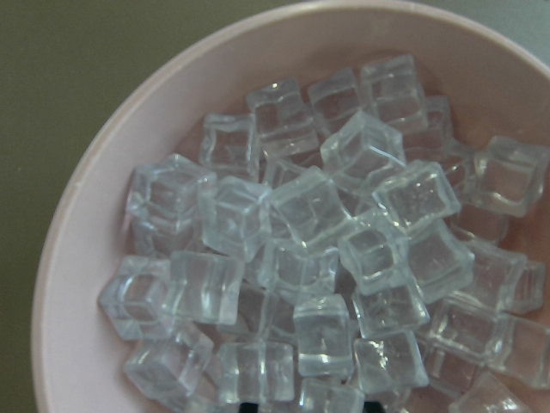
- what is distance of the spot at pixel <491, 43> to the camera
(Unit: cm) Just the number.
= 13.0
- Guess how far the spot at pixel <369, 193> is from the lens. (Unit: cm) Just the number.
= 15.1
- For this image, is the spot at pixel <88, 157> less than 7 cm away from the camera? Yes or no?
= No
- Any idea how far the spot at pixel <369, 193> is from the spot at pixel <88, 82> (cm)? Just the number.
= 15.5
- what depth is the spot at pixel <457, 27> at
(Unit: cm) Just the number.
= 12.9
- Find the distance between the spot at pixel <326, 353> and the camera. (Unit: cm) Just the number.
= 15.7
